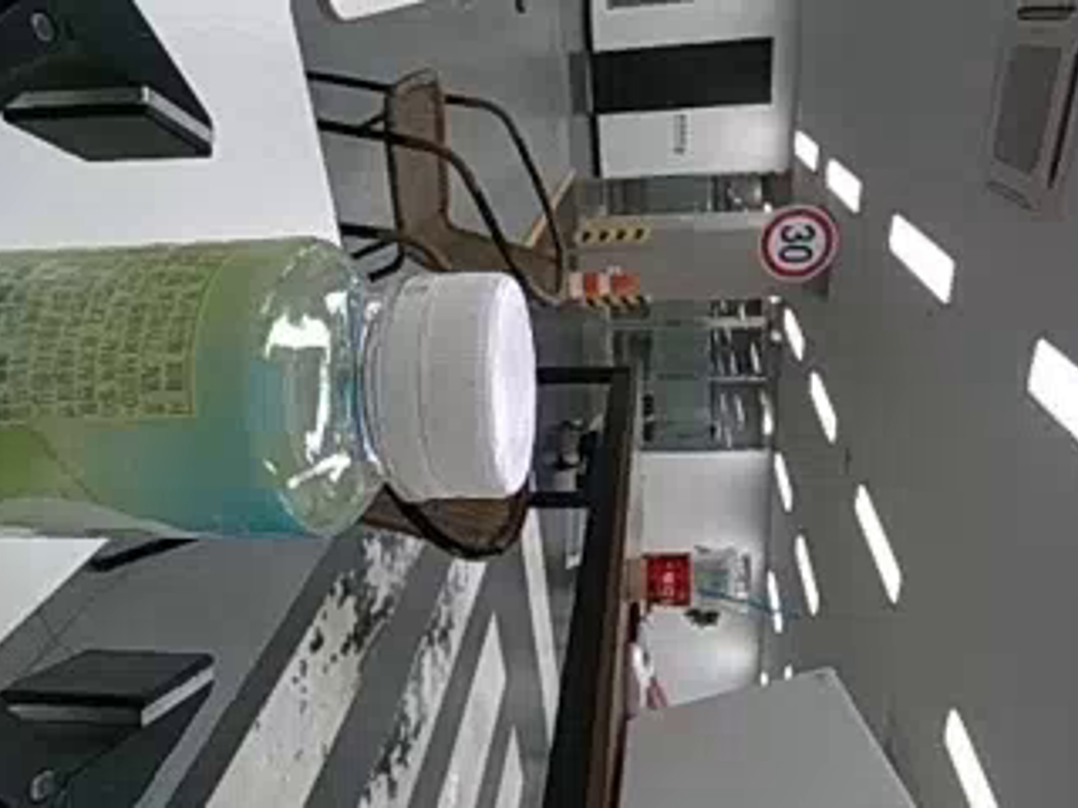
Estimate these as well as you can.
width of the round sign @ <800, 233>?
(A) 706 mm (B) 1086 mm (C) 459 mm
C
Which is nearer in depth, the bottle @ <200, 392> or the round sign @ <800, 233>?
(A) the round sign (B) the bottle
B
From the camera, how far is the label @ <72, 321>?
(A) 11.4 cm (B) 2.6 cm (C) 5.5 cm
A
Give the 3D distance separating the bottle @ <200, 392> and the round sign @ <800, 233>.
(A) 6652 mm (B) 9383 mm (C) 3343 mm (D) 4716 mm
D
